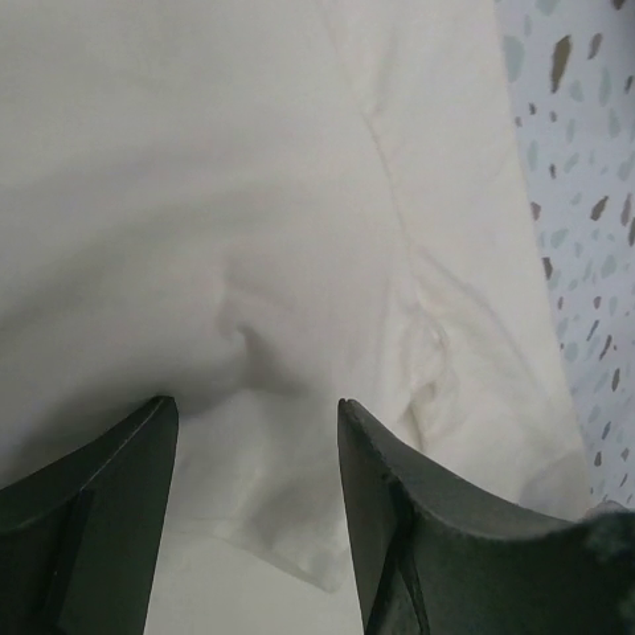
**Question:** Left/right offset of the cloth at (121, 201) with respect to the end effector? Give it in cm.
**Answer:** Close to 3.3 centimeters to the left.

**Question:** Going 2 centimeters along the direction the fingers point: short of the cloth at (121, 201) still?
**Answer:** yes

